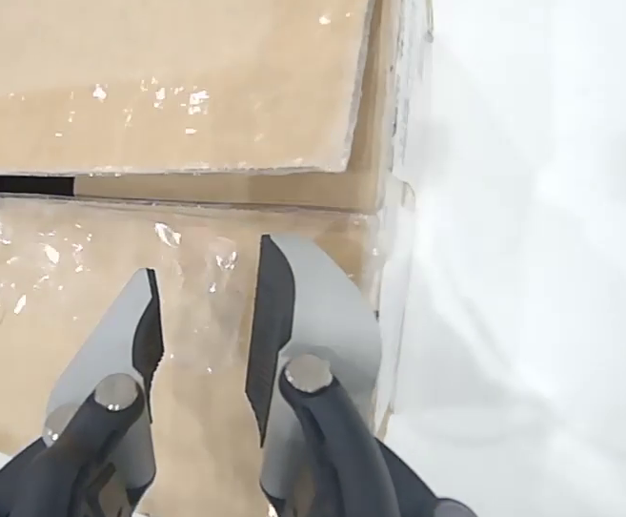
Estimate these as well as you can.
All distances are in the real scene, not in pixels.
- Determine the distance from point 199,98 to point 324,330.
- 7.6 centimeters
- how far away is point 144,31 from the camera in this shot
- 13.6 centimeters
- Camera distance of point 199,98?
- 12.7 centimeters
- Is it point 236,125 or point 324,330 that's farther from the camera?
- point 236,125
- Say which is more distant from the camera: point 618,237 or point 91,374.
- point 618,237
